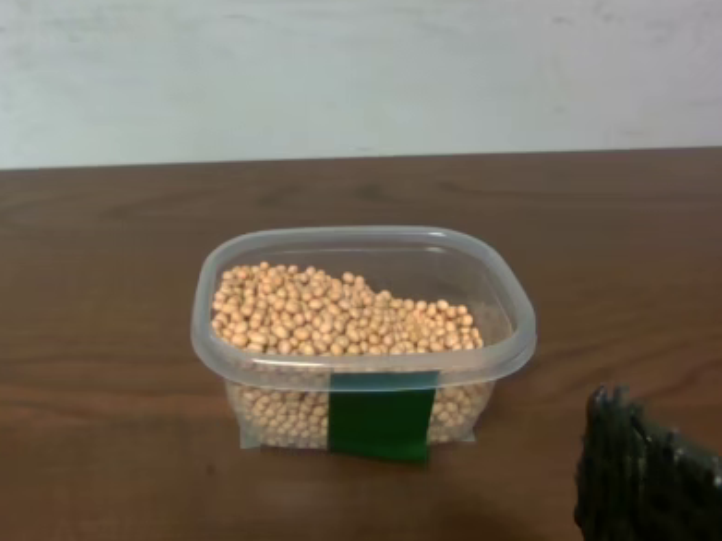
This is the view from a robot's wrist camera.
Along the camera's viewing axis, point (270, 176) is 574 mm out.
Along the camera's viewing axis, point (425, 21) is 545 mm out.
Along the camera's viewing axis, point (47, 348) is 352 mm out.
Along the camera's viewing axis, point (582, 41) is 580 mm out.
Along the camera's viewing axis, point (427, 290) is 340 mm out.
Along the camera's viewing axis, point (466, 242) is 345 mm out.
